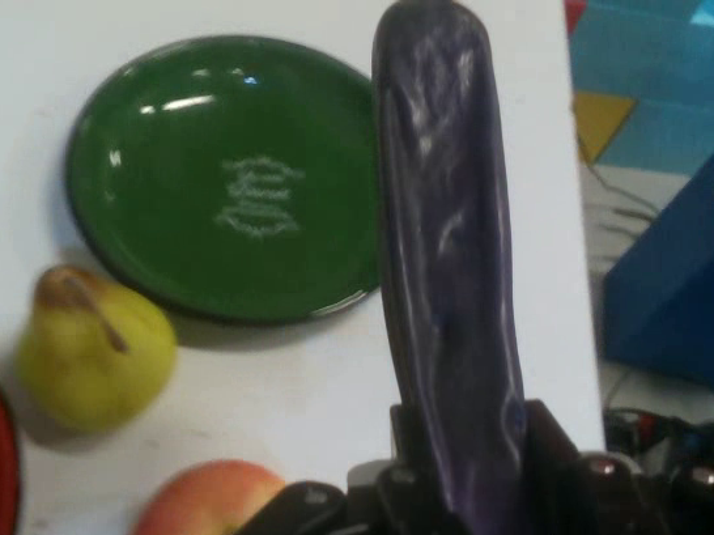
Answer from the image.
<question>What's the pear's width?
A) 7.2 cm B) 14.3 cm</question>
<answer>A</answer>
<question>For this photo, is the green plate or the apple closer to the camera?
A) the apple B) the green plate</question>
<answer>A</answer>
